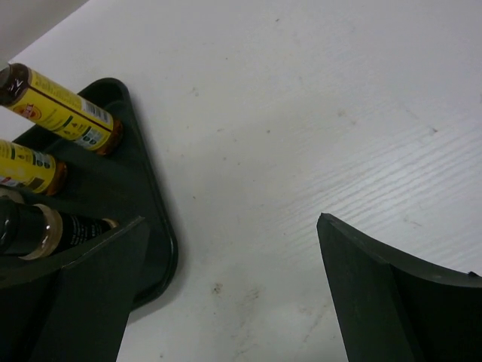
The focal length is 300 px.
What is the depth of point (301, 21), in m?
0.276
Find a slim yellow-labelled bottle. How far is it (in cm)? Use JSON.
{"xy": [28, 93], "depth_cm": 22.8}
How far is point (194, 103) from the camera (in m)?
0.295
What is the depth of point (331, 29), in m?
0.263
